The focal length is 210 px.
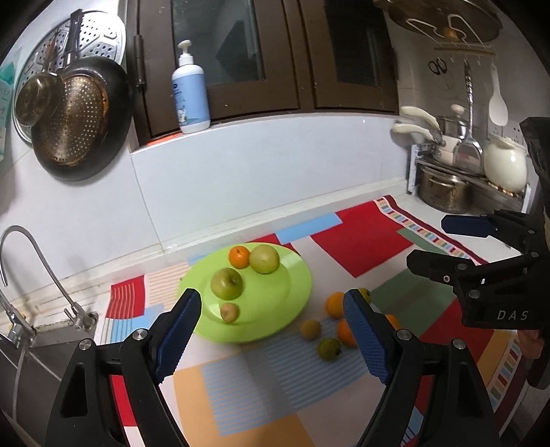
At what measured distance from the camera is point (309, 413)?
0.15 meters

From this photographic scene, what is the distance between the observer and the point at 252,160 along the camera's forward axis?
15.53 inches

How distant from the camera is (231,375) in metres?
0.20

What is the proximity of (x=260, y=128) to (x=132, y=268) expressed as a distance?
1.225 ft

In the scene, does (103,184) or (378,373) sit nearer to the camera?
(378,373)

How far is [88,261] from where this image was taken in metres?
0.32

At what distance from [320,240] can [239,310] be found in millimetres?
221

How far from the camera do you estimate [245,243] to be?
41.7 cm

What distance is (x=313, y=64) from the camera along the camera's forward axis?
1.341ft

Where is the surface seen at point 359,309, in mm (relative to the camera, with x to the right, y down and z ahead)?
(40, 40, 88)

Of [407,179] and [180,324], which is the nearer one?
[180,324]

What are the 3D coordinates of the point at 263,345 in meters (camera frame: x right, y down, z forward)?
(-0.014, 0.154, 0.239)

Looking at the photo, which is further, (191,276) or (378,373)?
(191,276)

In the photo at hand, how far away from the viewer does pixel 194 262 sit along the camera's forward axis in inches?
15.51

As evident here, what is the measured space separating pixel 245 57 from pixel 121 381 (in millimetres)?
626

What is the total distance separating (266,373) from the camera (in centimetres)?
20.3

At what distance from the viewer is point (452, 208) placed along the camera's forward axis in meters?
0.46

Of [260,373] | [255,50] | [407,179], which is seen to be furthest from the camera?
[407,179]

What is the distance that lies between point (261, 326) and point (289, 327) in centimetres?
3.7

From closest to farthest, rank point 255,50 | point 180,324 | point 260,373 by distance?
point 180,324 < point 260,373 < point 255,50

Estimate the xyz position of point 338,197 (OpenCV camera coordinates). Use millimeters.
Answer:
(156, -65, 504)

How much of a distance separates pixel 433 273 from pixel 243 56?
501mm

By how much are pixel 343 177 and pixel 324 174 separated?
59 millimetres
